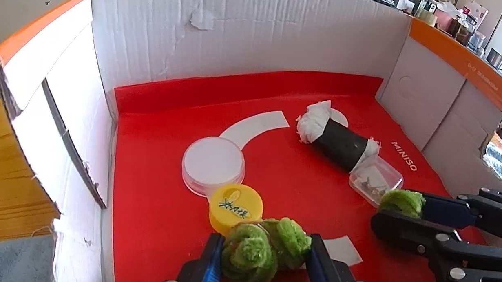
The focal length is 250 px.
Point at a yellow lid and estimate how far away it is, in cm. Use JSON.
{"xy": [236, 207], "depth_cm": 13.0}
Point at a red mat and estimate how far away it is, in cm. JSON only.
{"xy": [167, 147], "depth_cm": 16.3}
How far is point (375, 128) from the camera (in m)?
0.214
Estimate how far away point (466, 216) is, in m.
0.117
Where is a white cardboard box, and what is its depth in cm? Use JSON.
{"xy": [224, 17], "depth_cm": 15.0}
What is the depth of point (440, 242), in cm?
9.3
